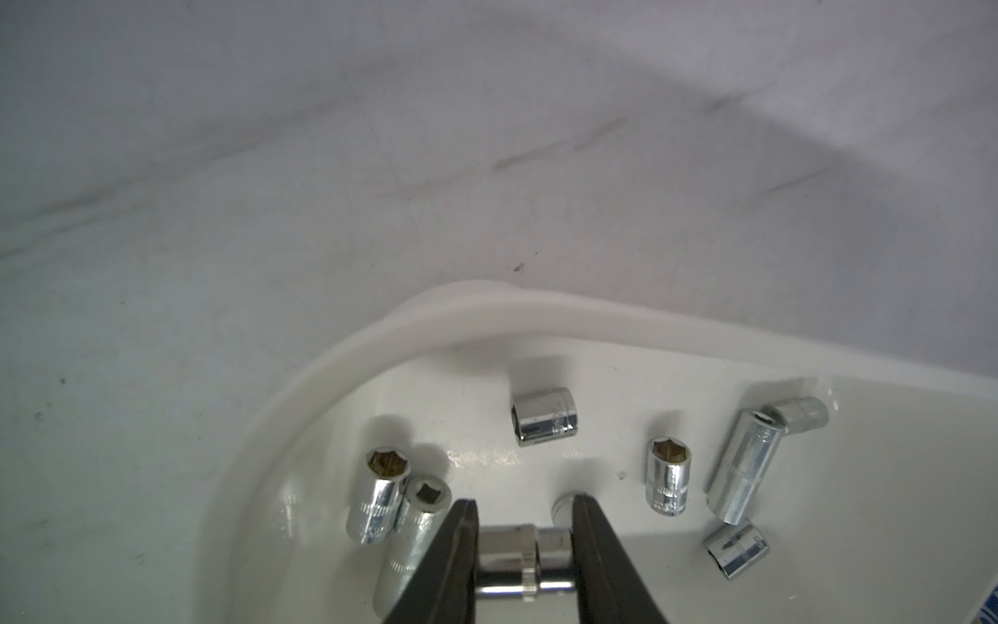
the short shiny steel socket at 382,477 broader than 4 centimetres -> no
